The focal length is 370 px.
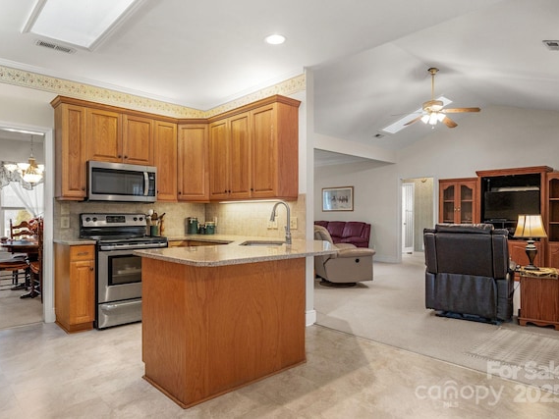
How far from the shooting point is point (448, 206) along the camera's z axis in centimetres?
825

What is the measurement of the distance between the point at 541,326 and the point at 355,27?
3470mm

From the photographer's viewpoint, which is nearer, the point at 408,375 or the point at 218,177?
the point at 408,375

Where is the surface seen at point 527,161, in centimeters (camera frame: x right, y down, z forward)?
(486, -95, 725)

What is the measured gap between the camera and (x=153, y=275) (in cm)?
251

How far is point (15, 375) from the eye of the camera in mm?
2649

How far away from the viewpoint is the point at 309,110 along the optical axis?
3959 millimetres

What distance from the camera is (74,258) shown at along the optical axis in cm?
362

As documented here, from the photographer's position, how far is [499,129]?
7.62 meters

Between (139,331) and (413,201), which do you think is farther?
(413,201)

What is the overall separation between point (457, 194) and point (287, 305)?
6.65 metres

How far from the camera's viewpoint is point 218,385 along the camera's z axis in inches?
92.5

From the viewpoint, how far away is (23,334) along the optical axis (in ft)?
11.8

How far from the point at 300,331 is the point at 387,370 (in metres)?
0.70

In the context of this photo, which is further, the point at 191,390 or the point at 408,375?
the point at 408,375

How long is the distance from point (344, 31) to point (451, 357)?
2.87 metres

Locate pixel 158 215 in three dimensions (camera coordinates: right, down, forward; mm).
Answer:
(-1624, 79, 4882)

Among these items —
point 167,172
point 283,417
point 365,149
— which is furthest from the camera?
point 365,149

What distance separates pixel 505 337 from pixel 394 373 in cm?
153

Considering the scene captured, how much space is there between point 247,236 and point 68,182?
2091mm

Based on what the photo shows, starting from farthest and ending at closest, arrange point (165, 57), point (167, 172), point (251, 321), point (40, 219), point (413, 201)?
point (413, 201), point (40, 219), point (167, 172), point (165, 57), point (251, 321)

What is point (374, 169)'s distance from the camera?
9.44m

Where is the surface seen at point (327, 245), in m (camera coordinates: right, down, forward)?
(0.40, 0.30, 3.02)
